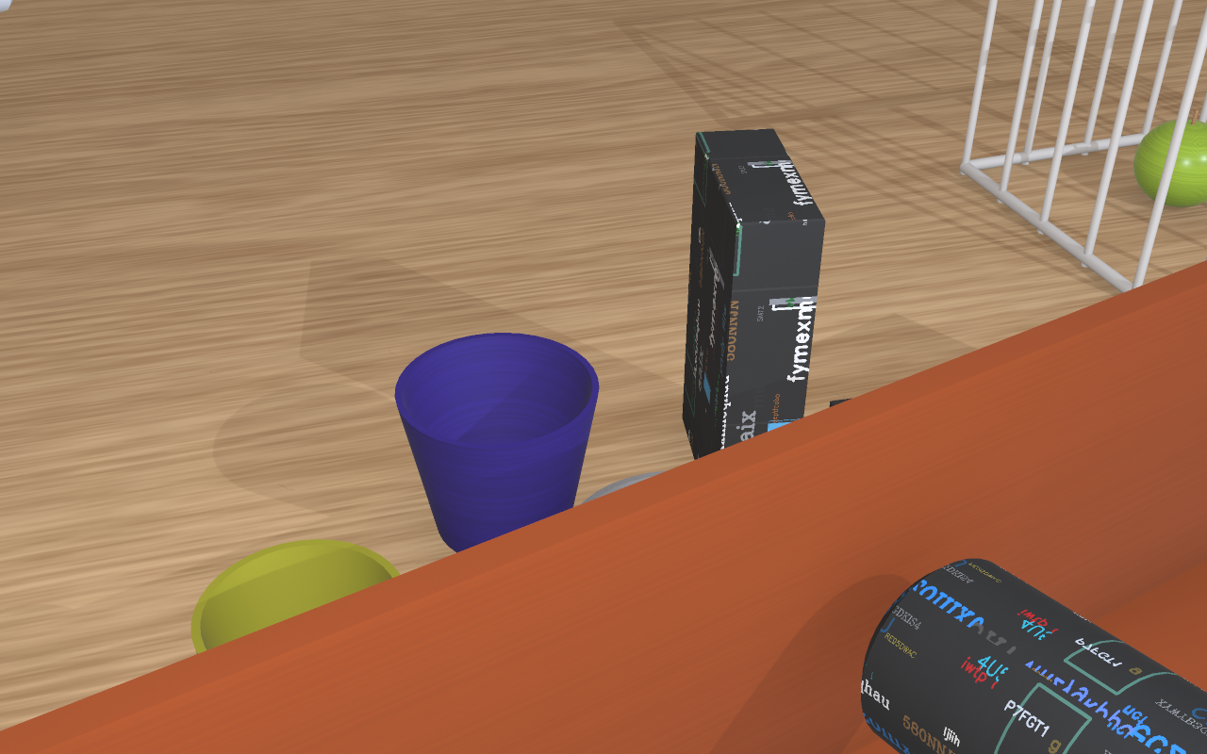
- the box at pixel (748, 289) distance to camera: 54.9 centimeters
- closer: the spot at (719, 436) or the spot at (86, 715): The spot at (86, 715)
- distance from camera to the spot at (240, 22): 120.6 centimeters
- estimated depth of the cup at pixel (497, 410): 63.8 centimeters
- deeper object, the spot at (934, 406) vs the spot at (1000, 191): The spot at (1000, 191)
